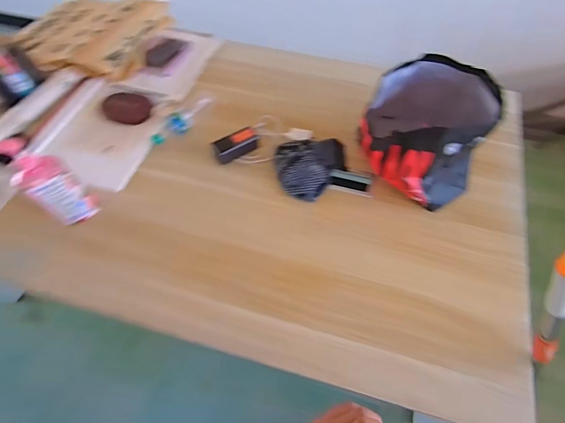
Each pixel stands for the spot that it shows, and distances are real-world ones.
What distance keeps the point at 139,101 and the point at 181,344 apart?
3.270 feet

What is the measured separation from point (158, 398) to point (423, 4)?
88.03 inches

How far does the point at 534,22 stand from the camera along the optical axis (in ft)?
5.01

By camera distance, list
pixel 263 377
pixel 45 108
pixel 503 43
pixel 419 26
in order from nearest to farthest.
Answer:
pixel 45 108 < pixel 263 377 < pixel 503 43 < pixel 419 26

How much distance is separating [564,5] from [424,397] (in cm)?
170.7

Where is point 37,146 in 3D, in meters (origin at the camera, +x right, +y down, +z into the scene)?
(-0.669, -0.182, 1.049)

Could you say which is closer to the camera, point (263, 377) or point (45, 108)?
point (45, 108)

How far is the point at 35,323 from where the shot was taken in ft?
5.09

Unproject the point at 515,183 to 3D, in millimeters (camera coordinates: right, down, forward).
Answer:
(628, -74, 910)

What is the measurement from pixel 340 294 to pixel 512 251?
441 mm

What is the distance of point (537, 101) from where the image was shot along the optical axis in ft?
5.65

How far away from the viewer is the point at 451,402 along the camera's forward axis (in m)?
0.81

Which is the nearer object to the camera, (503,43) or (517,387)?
(517,387)

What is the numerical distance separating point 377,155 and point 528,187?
190.6cm

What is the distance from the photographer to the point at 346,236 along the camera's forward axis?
39.32 inches

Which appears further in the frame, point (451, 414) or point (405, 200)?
point (405, 200)

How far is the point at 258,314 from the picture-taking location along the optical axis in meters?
0.99

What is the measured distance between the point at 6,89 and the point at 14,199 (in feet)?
1.18

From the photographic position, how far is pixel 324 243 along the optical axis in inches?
39.70

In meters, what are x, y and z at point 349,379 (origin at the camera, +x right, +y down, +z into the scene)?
(0.175, 0.427, 0.935)

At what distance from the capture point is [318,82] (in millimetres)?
1047

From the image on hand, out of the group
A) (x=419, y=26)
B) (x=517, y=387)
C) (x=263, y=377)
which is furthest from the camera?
(x=419, y=26)

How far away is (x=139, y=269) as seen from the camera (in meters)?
0.88
